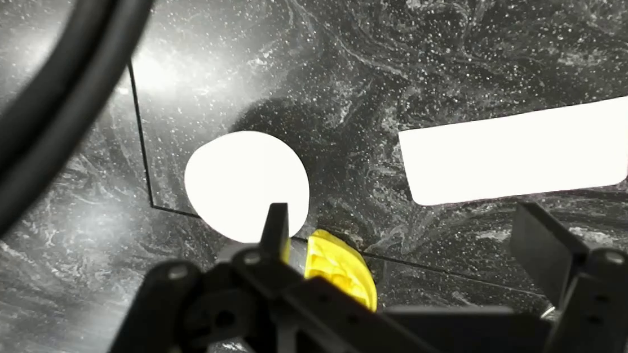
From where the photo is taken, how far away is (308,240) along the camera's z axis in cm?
45.4

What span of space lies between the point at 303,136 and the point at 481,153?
15.9 cm

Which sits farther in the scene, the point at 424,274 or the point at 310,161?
the point at 424,274

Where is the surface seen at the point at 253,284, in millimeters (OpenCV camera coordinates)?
(-15, 27, 105)

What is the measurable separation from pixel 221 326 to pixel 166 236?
1.360ft

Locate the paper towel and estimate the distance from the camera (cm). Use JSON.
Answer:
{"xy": [516, 158], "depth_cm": 35.0}

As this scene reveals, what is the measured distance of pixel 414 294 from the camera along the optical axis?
0.457 metres

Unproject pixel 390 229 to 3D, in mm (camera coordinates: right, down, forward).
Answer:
(78, 54, 420)

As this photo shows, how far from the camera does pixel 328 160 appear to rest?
0.394 meters

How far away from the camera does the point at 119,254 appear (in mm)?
541

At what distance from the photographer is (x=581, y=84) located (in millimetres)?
309

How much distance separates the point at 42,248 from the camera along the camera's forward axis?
57.4cm

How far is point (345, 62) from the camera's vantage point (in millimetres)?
341

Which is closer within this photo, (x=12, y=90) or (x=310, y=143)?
(x=310, y=143)

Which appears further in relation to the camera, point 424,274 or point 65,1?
point 424,274

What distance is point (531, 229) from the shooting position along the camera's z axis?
0.143 meters

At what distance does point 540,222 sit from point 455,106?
219 millimetres

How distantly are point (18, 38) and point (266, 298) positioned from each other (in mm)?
440
